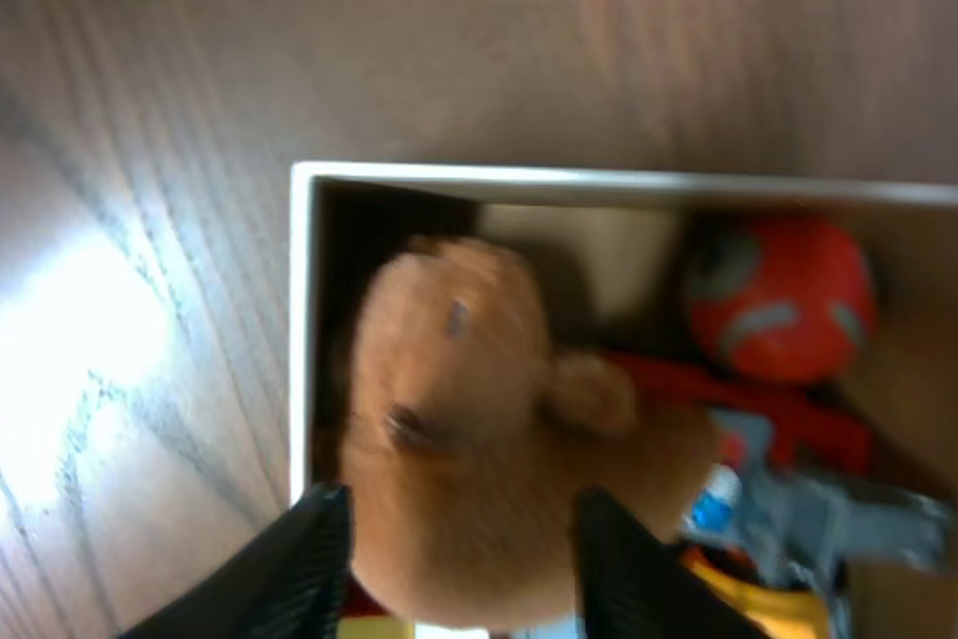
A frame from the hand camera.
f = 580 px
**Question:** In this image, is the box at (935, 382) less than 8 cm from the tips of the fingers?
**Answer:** no

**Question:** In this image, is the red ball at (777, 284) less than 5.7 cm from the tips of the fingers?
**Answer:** no

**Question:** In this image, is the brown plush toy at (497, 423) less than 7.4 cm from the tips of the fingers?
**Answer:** yes

